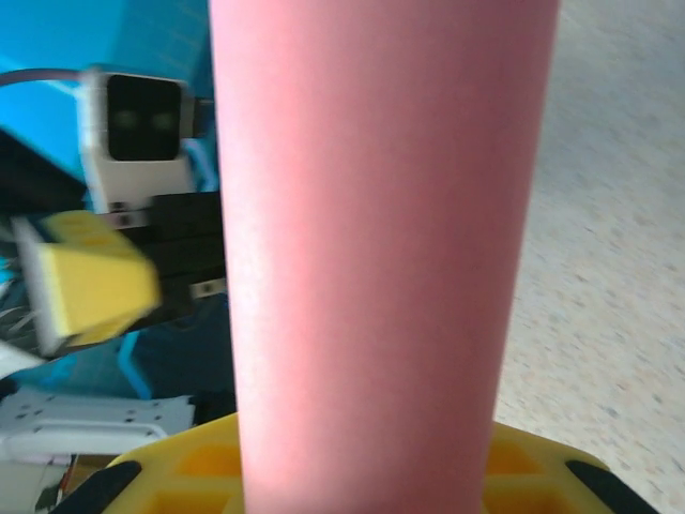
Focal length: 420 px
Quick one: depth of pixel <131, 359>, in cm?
77.5 cm
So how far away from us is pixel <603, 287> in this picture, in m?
0.277 m
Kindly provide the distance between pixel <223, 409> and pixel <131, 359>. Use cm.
36.7 cm
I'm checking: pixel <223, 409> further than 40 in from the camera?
no
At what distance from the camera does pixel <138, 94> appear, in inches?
8.0 in
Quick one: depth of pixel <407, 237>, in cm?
4.5 cm
